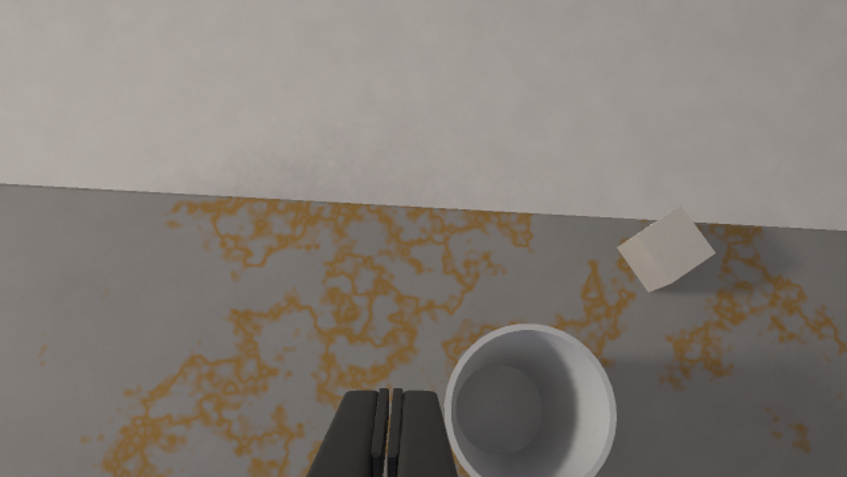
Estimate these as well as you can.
> Determine the axial distance between the fingertips and the cup. Report lengths in inches.
About 8.7 inches.
> Robot, is the cube under 16 inches from your finger tips?
Yes.
> The cup, left or right of the fingertips, and how much in inches?
Right: 2.6 inches.
> How much more must the gripper move forward for its fingers to be level with the spot at <20, 248> in inches?
About 9.7 inches.
> Estimate the straight-line distance from the gripper tips to the spot at <367, 277>. Report lengths in inches.
About 10.2 inches.
> depth of the spot at <492, 322>
Report lengths in inches.
About 15.8 inches.
